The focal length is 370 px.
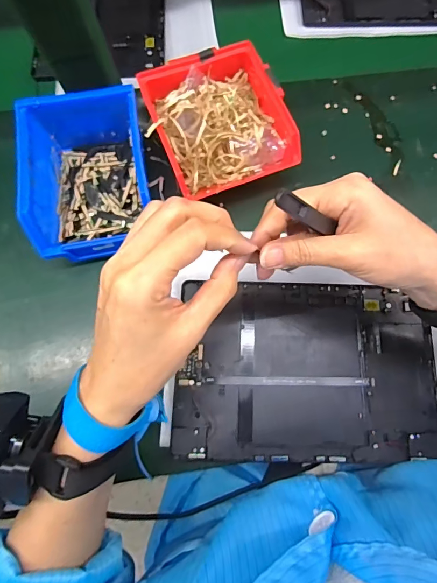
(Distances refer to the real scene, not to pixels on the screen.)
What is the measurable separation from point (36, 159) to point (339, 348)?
327mm

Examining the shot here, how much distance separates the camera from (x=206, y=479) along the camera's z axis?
1.462ft

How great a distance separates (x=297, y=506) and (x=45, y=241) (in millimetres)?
295

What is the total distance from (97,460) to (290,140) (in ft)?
0.985

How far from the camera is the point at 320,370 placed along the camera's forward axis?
0.344 m

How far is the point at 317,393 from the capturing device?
13.34 inches

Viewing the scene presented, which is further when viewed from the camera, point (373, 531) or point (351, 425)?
point (351, 425)

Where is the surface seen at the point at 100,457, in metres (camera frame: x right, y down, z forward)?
(-0.068, 0.097, 0.237)

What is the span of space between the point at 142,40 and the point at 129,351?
0.422 meters

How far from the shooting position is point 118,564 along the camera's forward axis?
10.86 inches

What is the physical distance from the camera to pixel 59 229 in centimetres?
36.3

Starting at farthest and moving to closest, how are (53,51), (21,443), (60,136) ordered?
(60,136) → (53,51) → (21,443)

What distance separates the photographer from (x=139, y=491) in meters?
0.965

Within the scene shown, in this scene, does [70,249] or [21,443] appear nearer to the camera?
[21,443]

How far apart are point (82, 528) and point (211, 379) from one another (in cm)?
13.8

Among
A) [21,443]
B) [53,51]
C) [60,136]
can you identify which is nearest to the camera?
[21,443]

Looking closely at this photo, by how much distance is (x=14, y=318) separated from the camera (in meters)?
0.372

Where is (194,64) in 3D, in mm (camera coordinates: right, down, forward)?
(-23, -223, 352)

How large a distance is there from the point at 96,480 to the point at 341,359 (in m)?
0.219

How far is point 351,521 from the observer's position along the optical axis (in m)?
0.242

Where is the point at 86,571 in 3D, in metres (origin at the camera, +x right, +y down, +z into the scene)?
(-0.079, 0.170, 0.252)

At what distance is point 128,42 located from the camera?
1.464ft
